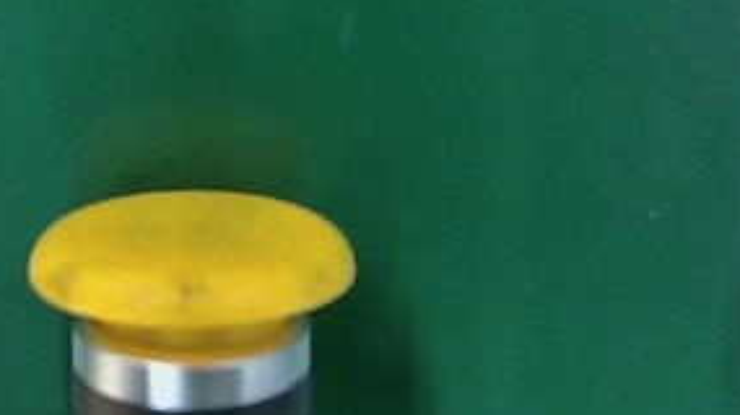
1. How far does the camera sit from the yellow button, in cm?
14.7 cm from the camera.
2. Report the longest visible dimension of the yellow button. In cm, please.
Best guess, 4.1 cm.
